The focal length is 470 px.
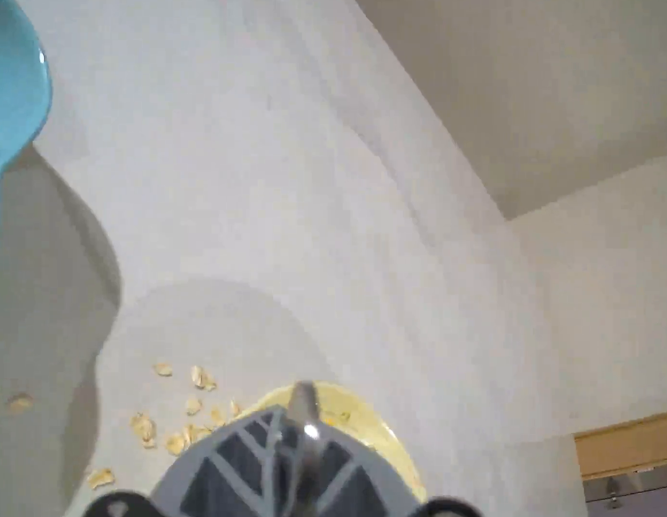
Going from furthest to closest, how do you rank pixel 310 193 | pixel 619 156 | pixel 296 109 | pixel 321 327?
pixel 619 156 → pixel 296 109 → pixel 310 193 → pixel 321 327

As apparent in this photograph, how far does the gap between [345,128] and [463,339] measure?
0.865 ft

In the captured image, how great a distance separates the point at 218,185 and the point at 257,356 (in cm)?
10.0

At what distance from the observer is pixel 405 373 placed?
37.5cm

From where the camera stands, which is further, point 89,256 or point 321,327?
point 321,327

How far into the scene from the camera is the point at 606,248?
1074 mm

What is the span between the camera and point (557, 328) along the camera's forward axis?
1054 millimetres

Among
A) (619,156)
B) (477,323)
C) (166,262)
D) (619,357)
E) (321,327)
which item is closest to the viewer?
(166,262)

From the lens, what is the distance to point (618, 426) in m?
0.994

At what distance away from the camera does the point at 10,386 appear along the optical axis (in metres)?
0.133

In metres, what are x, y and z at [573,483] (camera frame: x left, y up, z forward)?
(-0.394, -0.360, 0.726)

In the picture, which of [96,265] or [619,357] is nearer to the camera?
[96,265]

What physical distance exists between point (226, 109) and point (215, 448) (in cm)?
25.2

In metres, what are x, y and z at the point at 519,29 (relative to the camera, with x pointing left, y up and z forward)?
(-0.350, 0.428, 0.871)

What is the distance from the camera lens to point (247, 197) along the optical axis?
28.1cm

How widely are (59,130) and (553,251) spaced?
1170mm

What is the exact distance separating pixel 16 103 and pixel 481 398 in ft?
1.648

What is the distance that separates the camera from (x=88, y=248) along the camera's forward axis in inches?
6.96

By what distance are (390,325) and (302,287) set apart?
11.5 centimetres

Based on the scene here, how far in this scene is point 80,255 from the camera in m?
0.172

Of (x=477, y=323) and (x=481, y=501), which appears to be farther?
(x=477, y=323)

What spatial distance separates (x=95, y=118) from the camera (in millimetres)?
206

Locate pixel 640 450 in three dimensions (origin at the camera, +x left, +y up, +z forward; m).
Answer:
(-0.726, -0.440, 1.034)
